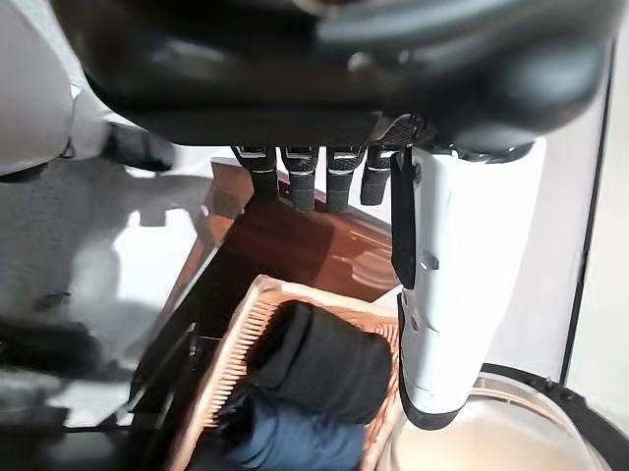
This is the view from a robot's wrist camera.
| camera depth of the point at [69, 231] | 0.509m |
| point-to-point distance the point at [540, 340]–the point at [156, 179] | 1.581m |
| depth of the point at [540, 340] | 1.369m |
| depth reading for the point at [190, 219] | 0.612m |
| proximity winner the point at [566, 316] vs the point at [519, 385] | the point at [519, 385] |
